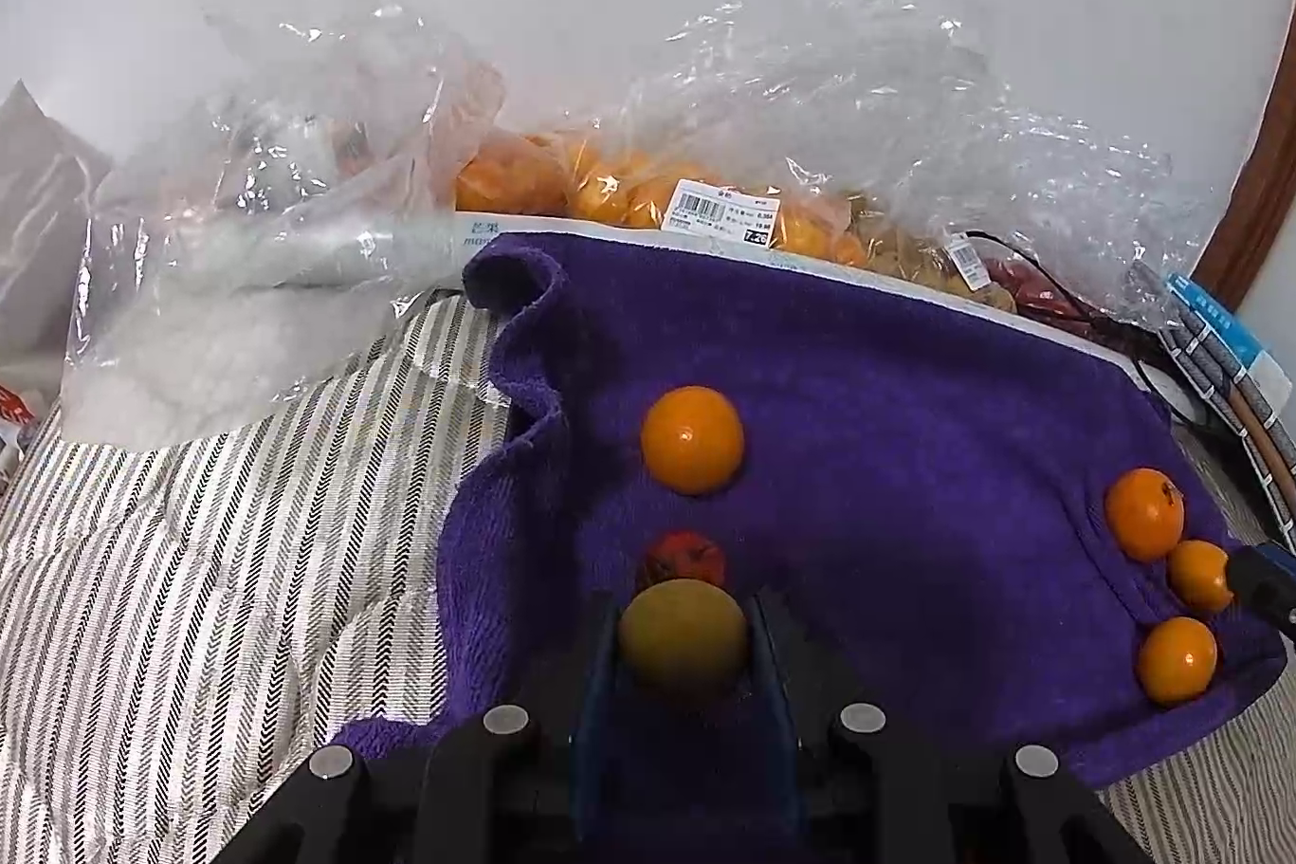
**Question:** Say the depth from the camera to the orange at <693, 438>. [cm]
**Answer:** 16.7 cm

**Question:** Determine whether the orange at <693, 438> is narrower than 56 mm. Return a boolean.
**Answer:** True

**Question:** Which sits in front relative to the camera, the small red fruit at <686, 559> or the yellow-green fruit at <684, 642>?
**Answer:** The yellow-green fruit

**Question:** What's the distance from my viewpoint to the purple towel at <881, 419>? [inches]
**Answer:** 9.1 in

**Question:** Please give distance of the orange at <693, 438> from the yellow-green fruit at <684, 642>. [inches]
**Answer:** 2.9 in

